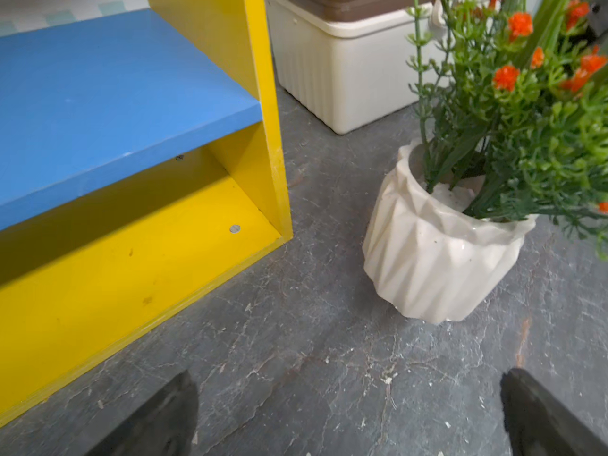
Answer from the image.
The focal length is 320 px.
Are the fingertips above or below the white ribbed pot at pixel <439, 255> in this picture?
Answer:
The fingertips appear below the white ribbed pot at pixel <439, 255> in the picture.
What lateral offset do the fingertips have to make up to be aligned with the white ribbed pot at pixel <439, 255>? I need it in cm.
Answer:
Laterally, the white ribbed pot at pixel <439, 255> lies away from the gripper tips by 4.9cm to the right.
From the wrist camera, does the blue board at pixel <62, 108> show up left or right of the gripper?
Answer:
The blue board at pixel <62, 108> lies to the gripper's left.
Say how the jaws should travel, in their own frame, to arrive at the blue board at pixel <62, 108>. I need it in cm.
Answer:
The TCP reaches the blue board at pixel <62, 108> after a tool-frame translation of 17.0cm to the left, 5.5cm up and 13.2cm forward.
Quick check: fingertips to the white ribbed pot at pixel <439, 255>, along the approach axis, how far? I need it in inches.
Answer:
In the pointing direction, the distance still to close between the jaws and the white ribbed pot at pixel <439, 255> is 3.2in.
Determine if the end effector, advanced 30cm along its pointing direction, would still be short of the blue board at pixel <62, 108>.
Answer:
no
